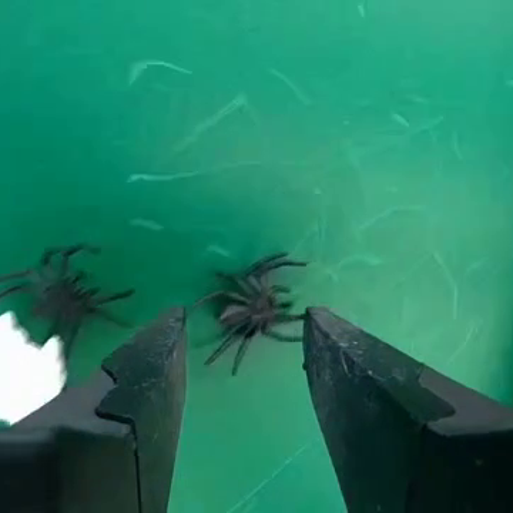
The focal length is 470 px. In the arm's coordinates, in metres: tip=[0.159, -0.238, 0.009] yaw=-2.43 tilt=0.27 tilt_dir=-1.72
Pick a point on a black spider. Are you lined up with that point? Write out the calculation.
Black spider: at (254, 311)
Going straight down, the gripper lands at: (241, 313)
Error right in the image ≈ 0.003 m
Error up in the image ≈ 0.001 m
Image right, in the arm's axes = (cos(yaw), sin(yaw)) = (cos(-2.43), sin(-2.43)) = (-0.757, -0.653)
Image up, in the arm's axes = (-sin(yaw), cos(yaw)) = (0.653, -0.757)
Move = error right * image right + error up * image up = 0.003 * (-0.757, -0.653) + 0.001 * (0.653, -0.757) = (-0.002, -0.003) m
Target = tip + move = (0.159, -0.238) + (-0.002, -0.003) = (0.157, -0.241) m
Distance to move = sqrt((-0.002)^2 + (-0.003)^2) = 0.004 m
Lined up (within 0.02 m)? 0.004 < 0.02, so yes
